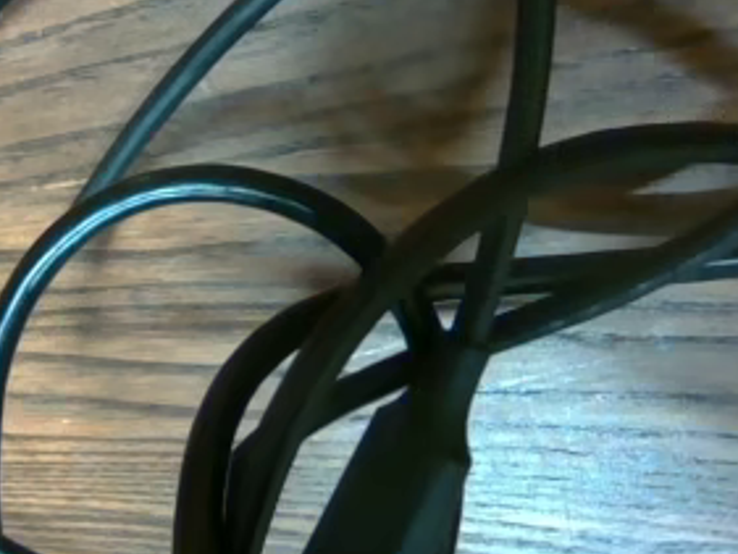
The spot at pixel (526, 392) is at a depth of 5.4 inches.
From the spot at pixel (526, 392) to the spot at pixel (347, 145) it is 1.9 inches.
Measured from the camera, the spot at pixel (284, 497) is 6.2 inches away.
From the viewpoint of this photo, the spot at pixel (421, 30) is 4.4 inches away.
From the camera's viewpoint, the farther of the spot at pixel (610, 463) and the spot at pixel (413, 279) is the spot at pixel (610, 463).
